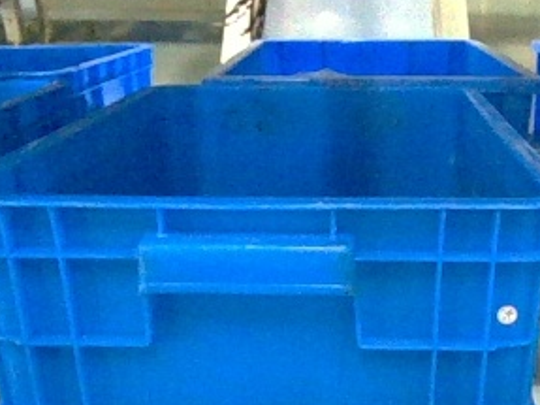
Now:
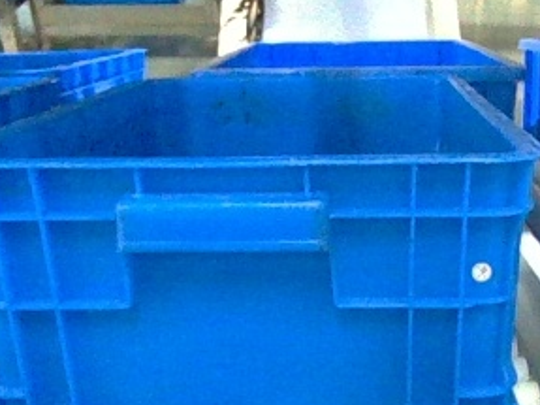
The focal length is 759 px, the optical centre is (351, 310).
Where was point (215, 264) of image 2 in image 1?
[237, 304]
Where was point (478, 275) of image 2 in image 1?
[504, 318]
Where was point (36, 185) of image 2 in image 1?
[56, 223]
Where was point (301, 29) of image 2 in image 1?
[308, 25]
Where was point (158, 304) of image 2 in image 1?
[178, 341]
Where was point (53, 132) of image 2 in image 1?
[68, 152]
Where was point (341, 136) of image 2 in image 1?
[354, 146]
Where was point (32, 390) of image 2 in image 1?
out of view
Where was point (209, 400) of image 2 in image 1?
out of view
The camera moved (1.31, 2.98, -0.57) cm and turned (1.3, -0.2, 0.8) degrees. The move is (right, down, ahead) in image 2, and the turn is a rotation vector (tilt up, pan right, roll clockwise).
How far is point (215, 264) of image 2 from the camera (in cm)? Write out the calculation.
In image 1: (237, 304)
Lens distortion: small
Without the rotation = (237, 304) rotated by (-1.3, 0.2, -0.8) degrees = (240, 323)
Disparity in y = 323 − 264 = 59 px
Pixels from centre = 323 − 310 = 13 px
Depth = (focal length × move down − pixels from centre × move ahead) ÷ disparity = (759 × 2.98 − 13 × (-0.57)) ÷ 59 = (2261.82 − (-7.41)) ÷ 59 = 2269.23 ÷ 59 = 38.5 cm
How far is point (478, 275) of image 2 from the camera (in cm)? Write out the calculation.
In image 1: (504, 318)
Lens distortion: small
Without the rotation = (504, 318) rotated by (-1.3, 0.2, -0.8) degrees = (507, 333)
Disparity in y = 333 − 275 = 58 px
Pixels from centre = 333 − 310 = 23 px
Depth = (focal length × move down − pixels from centre × move ahead) ÷ disparity = (759 × 2.98 − 23 × (-0.57)) ÷ 58 = (2261.82 − (-13.11)) ÷ 58 = 2274.93 ÷ 58 = 39.2 cm
